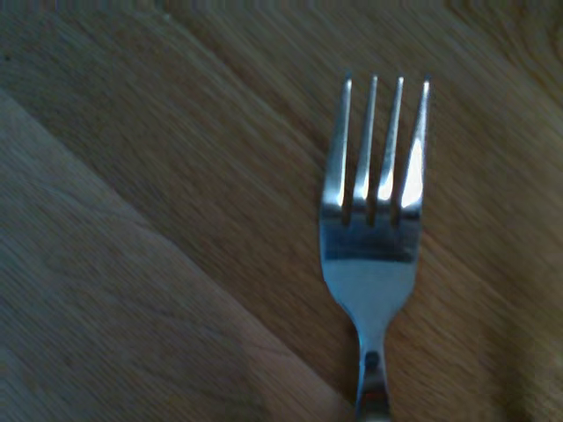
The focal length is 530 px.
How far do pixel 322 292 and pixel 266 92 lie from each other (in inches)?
2.37

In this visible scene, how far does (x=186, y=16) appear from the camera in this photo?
154mm

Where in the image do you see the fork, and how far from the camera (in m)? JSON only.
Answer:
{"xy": [375, 255], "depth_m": 0.149}

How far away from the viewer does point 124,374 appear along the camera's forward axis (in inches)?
5.86

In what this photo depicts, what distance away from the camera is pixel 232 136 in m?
0.153

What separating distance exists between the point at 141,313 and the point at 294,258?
1.81 inches

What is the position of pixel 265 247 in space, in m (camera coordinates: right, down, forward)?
(-0.007, 0.010, 0.152)

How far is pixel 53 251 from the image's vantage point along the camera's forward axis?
0.150m

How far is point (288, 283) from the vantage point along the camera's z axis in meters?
0.151

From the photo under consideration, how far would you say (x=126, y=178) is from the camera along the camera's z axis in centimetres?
15.1

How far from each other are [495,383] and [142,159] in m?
0.119

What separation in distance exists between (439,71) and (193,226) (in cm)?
8.4

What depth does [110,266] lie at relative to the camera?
15.0cm

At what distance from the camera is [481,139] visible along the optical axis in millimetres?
155

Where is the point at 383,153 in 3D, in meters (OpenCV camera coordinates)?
(0.028, -0.018, 0.153)
